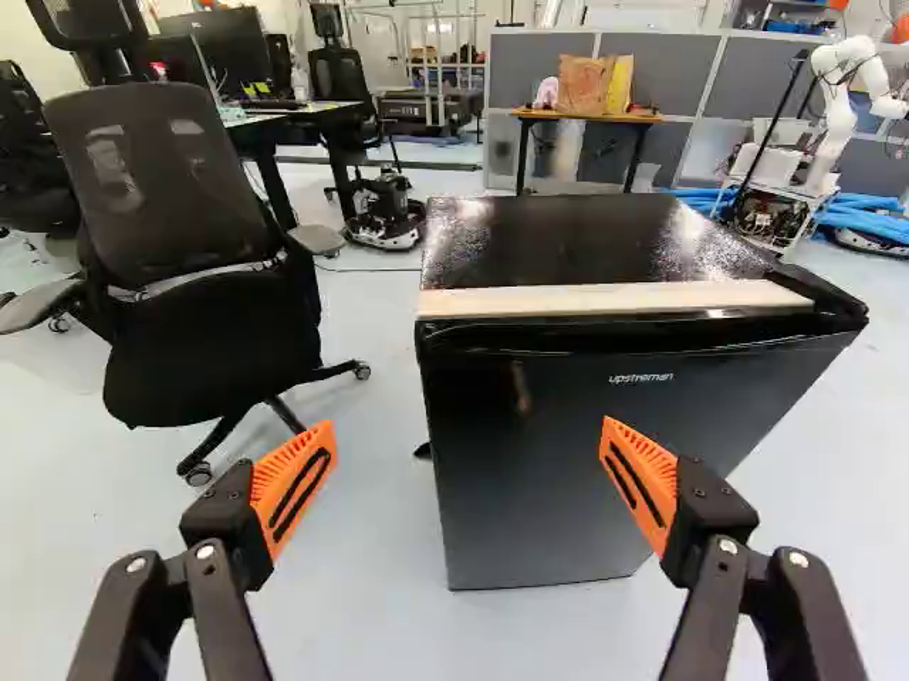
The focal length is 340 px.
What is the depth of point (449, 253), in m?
0.438
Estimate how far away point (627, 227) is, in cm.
49.6
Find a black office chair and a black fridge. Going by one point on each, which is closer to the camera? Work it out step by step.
Black office chair: pixel (212, 341), depth ≈ 80.4 cm
Black fridge: pixel (540, 484), depth ≈ 49.2 cm
Comparison: 49.2 < 80.4
Closer: black fridge
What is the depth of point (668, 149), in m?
2.712
